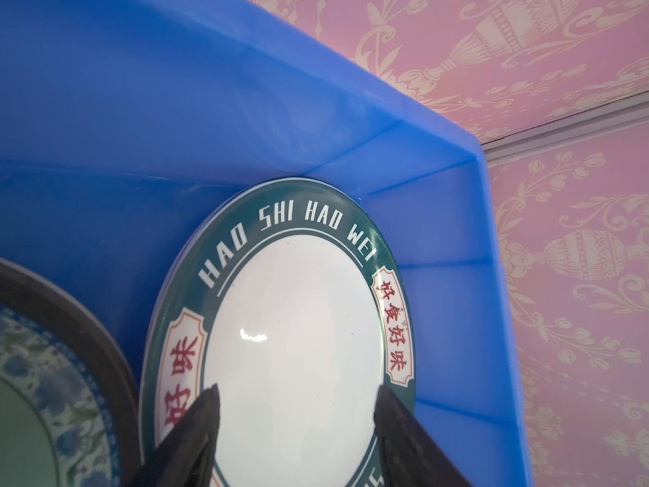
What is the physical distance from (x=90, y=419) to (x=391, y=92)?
15.6cm

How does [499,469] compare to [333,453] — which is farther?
[499,469]

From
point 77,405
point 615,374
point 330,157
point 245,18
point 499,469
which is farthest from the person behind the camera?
point 615,374

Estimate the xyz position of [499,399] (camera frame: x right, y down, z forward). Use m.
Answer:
(0.108, 0.092, 0.188)

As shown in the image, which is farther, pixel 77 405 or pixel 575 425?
pixel 575 425

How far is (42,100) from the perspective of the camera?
0.07 m

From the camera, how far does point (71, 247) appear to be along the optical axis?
10.4 centimetres

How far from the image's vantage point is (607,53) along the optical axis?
0.35 metres

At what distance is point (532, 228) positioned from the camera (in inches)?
22.40

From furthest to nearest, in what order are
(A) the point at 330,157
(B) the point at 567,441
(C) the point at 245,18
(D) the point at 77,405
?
1. (B) the point at 567,441
2. (A) the point at 330,157
3. (D) the point at 77,405
4. (C) the point at 245,18

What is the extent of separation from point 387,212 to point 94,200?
19.2 centimetres

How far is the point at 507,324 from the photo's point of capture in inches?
7.50

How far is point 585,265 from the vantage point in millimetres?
523

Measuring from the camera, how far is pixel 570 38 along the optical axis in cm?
31.6

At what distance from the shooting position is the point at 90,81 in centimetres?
6.6

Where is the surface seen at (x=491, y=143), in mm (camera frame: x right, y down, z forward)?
(323, -183, 582)

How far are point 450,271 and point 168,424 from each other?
0.18 meters

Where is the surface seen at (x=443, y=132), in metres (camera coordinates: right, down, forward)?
(0.061, -0.054, 0.152)

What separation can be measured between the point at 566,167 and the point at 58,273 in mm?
697

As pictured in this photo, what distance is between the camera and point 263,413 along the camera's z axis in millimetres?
139

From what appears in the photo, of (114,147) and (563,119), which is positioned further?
(563,119)

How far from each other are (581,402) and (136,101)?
729 millimetres

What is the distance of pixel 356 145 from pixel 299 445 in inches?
5.88
